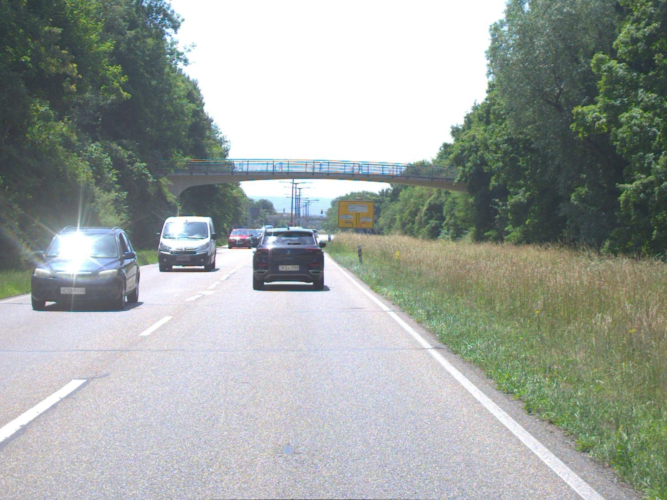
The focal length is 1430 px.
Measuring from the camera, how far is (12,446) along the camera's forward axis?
9.93 meters

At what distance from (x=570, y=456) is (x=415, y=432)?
4.99 feet

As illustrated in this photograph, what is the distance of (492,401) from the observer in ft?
41.7

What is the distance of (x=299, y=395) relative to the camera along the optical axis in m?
13.1

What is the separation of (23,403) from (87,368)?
10.2 feet

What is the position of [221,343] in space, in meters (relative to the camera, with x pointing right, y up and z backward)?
(-1.47, -1.23, -18.83)

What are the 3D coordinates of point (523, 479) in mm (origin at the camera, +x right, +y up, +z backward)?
(1166, -1400, -8786)

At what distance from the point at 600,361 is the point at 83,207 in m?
49.5

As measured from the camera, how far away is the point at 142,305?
27.0 m

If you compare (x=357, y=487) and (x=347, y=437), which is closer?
(x=357, y=487)

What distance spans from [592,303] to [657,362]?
15.9ft

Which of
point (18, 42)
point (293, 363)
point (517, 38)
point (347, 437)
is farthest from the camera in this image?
point (517, 38)

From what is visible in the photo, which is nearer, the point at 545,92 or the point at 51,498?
the point at 51,498

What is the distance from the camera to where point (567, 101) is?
215 feet

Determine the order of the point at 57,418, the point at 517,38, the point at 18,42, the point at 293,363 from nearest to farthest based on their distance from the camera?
the point at 57,418 → the point at 293,363 → the point at 18,42 → the point at 517,38

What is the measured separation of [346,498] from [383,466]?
995mm

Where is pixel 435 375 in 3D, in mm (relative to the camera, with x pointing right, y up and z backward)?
(1061, -1298, -14887)

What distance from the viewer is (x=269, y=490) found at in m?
8.36

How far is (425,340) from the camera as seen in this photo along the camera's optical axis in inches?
763

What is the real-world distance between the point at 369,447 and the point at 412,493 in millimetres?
1581

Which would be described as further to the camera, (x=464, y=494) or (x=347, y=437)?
(x=347, y=437)

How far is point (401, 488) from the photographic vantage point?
850 cm

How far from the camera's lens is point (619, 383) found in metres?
14.8
